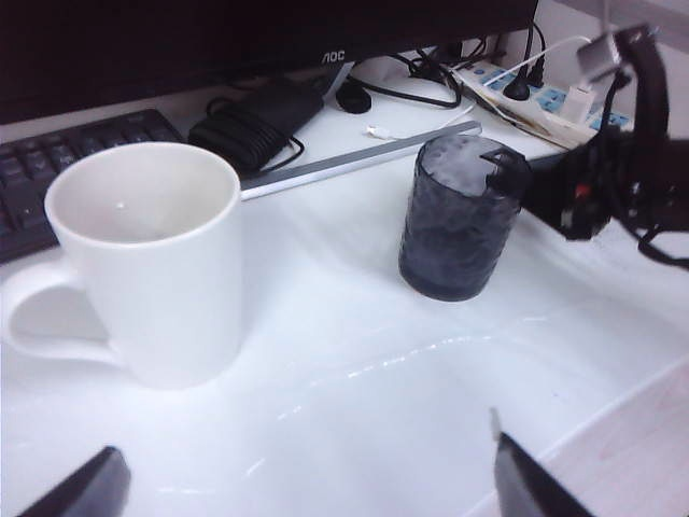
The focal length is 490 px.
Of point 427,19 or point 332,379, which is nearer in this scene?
point 332,379

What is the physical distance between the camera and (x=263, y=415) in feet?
0.941

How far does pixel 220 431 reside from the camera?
27.8cm

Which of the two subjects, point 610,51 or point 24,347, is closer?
point 24,347

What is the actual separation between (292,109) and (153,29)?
16.8 centimetres

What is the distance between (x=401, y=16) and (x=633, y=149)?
255 millimetres

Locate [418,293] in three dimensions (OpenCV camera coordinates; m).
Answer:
(0.049, 0.026, 0.369)

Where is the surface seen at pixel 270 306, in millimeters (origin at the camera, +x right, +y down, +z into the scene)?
(-59, 33, 346)

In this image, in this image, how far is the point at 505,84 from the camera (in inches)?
27.35

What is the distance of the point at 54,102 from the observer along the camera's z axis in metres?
0.342

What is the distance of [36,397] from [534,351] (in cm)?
31.3

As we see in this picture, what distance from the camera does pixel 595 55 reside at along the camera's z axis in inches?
11.90

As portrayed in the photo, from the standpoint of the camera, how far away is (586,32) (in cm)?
69.7

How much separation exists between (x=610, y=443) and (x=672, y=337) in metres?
0.096

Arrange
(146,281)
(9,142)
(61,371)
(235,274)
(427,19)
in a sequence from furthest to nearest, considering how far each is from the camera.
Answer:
(427,19) > (9,142) > (61,371) > (235,274) > (146,281)

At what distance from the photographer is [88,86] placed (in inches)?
13.68

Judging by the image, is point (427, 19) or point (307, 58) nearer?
point (307, 58)

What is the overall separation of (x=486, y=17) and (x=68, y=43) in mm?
398

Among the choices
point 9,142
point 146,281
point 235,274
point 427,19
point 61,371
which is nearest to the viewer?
point 146,281

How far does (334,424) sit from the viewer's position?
0.940 ft

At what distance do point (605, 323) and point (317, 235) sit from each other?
23.2cm

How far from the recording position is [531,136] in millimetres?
558

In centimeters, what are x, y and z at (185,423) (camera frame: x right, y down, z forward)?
(-9.5, 9.3, 27.9)
